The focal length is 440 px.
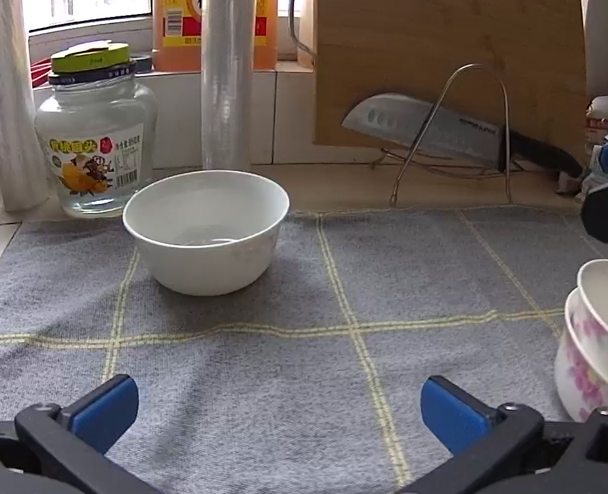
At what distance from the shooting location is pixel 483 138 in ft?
1.355

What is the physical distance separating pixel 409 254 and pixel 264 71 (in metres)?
0.248

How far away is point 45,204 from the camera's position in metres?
0.378

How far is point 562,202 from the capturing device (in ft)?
1.611

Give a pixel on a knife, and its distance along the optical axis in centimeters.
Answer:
(437,127), 40.3 centimeters

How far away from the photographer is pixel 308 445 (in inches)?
7.53

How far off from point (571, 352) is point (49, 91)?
19.02 inches

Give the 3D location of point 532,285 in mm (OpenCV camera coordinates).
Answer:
(189, 29, 323)

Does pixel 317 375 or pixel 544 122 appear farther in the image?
pixel 544 122

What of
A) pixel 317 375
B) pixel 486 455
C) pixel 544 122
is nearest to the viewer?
pixel 486 455

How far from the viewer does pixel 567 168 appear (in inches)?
17.08

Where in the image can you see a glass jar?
[97, 141]

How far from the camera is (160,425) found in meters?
0.188

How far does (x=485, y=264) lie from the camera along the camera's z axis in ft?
1.126

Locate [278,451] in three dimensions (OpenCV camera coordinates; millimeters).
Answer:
(-11, 94, 185)

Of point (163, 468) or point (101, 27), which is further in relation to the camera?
point (101, 27)

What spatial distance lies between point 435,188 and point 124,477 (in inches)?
17.78

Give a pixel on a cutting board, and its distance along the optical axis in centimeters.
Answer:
(449,42), 39.3 centimeters

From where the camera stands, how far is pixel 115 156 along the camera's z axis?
339 millimetres

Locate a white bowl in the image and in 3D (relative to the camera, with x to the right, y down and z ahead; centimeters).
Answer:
[207, 232], at (-7.3, -1.2, 32.3)

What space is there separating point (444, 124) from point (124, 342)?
0.345 m

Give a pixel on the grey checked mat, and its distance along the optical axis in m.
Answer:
[262,345], 0.243 m
